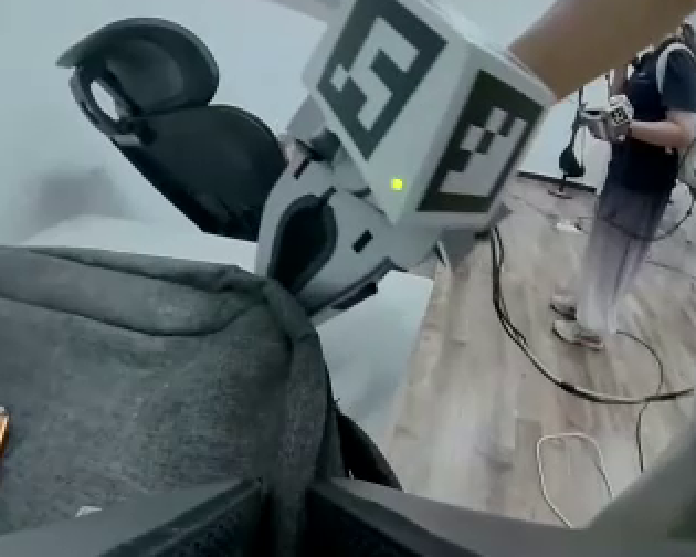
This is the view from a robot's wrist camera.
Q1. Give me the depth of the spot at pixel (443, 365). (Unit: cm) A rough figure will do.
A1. Roughly 118 centimetres from the viewpoint.

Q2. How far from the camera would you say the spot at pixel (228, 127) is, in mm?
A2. Around 411 millimetres.

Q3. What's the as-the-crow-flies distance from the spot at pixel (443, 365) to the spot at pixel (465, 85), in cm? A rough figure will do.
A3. Somewhere around 119 centimetres.

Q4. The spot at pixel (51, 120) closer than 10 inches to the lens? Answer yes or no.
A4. no

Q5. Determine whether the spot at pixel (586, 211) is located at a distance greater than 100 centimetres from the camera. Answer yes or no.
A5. yes

